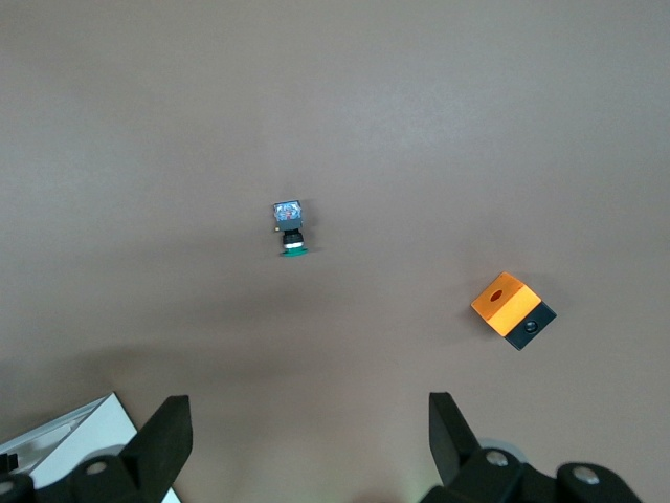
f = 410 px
What depth does the camera see the spot at pixel (62, 335) at in centimeters? Leave out the unit.
Answer:
63.8
Guess how far the spot at pixel (188, 420) is from the lens. (Unit: centimeters) Leave out the unit.
Answer:
15.2
Distance of the spot at pixel (392, 402) from the lens in centimeters? Leave out the unit.
Answer:
65.6
